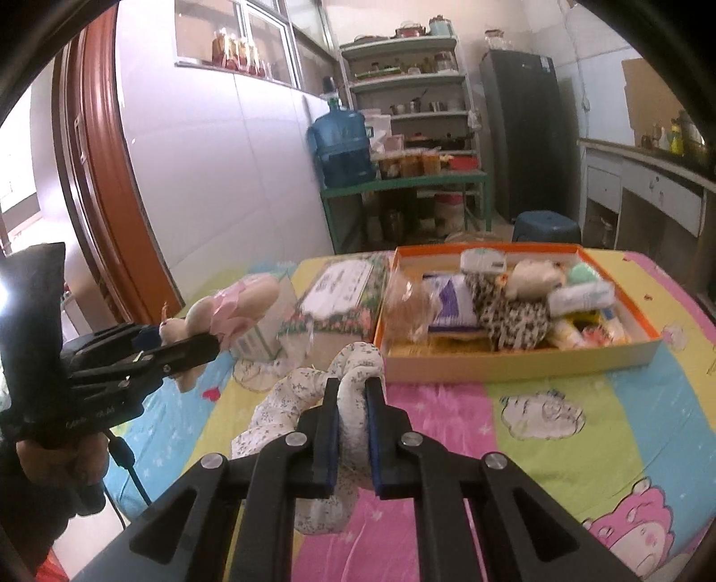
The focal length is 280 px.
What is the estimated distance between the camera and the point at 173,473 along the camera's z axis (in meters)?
0.179

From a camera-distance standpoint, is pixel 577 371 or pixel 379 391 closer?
pixel 379 391

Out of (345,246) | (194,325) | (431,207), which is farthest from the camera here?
(431,207)

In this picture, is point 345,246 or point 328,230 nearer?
point 328,230

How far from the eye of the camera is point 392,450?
0.077 m

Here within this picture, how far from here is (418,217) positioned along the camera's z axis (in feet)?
6.506

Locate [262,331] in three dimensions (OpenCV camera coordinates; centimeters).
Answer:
(-9.4, 1.9, 27.1)

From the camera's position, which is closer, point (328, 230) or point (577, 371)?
point (577, 371)

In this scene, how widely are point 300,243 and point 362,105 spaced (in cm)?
186.4

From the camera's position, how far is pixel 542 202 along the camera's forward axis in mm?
1743

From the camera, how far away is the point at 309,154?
1121 mm

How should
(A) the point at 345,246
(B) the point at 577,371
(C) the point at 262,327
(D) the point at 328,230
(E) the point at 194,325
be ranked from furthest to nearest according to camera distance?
1. (A) the point at 345,246
2. (D) the point at 328,230
3. (C) the point at 262,327
4. (B) the point at 577,371
5. (E) the point at 194,325

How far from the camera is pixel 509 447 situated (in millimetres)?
155

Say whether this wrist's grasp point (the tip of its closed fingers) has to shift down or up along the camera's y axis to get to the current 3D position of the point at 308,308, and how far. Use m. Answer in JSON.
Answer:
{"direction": "up", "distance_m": 0.040}

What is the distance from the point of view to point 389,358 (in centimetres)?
21.3

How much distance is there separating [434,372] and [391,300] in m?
0.080

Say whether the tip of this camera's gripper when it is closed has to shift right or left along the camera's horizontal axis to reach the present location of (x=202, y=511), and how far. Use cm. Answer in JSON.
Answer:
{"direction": "left", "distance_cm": 3.8}

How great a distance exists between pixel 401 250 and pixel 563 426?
31.3 centimetres

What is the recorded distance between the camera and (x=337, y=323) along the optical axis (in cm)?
22.9

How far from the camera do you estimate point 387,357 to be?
0.213 meters

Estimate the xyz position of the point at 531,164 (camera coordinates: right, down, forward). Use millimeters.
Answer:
(1382, -1161, 1582)

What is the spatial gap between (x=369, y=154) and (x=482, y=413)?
1301mm

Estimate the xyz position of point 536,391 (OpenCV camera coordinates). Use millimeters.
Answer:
(152, 66, 186)

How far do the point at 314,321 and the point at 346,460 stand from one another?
6.14 inches

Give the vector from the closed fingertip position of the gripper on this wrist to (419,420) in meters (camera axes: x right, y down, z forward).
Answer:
(0.048, 0.046, 0.065)

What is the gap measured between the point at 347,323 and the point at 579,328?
21.7 cm

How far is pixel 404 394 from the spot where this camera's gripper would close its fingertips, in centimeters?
10.3
